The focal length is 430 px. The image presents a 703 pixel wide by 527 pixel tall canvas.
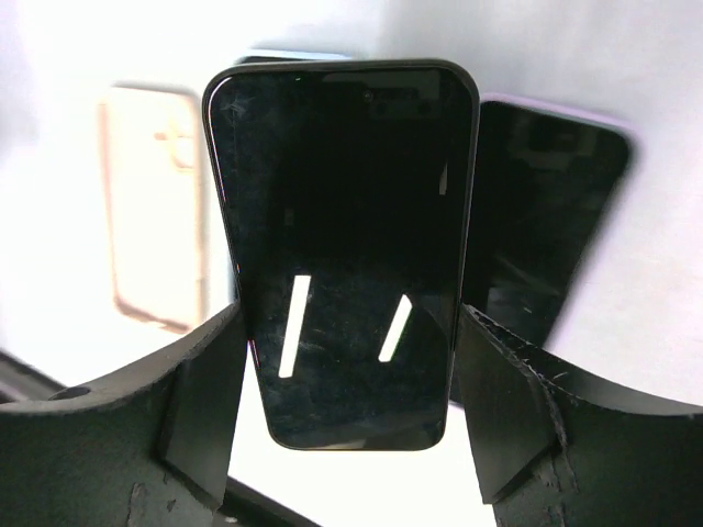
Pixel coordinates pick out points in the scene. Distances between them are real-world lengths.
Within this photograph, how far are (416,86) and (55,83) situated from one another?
28.1 cm

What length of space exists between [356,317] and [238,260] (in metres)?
0.04

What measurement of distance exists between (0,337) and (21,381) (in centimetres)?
4.5

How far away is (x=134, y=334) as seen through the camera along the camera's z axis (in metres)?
0.32

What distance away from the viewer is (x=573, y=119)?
0.17m

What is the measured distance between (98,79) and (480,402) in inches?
11.32

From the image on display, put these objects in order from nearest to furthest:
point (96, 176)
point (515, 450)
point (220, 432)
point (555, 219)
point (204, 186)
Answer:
1. point (515, 450)
2. point (220, 432)
3. point (555, 219)
4. point (204, 186)
5. point (96, 176)

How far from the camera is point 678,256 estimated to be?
178 millimetres

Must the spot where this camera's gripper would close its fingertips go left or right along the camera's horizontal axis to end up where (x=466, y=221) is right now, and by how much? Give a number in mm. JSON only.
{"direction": "right", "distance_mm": 33}

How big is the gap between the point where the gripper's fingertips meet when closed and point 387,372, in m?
0.02

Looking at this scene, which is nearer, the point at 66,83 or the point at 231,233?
the point at 231,233

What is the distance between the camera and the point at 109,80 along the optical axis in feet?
0.85

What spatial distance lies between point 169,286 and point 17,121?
162 mm

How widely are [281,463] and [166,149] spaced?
22.2 centimetres

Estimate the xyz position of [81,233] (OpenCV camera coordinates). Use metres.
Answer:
(-0.199, -0.024, 0.308)

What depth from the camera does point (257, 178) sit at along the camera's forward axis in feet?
0.39

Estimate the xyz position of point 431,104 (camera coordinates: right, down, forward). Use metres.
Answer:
(0.019, -0.041, 0.109)

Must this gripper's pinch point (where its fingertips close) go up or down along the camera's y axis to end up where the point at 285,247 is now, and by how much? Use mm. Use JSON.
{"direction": "up", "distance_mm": 22}

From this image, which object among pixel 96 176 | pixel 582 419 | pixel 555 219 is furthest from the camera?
pixel 96 176

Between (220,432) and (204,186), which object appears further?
(204,186)

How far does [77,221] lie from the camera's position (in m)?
0.31

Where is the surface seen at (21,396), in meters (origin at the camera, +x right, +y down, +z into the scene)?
(-0.313, 0.122, 0.397)

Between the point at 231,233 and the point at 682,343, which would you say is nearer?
the point at 231,233

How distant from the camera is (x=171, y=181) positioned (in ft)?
0.87

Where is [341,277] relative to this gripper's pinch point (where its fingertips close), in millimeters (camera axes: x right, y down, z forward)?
(-4, -13, -17)

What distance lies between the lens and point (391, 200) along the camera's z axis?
0.397ft

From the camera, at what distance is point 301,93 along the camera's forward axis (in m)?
0.11
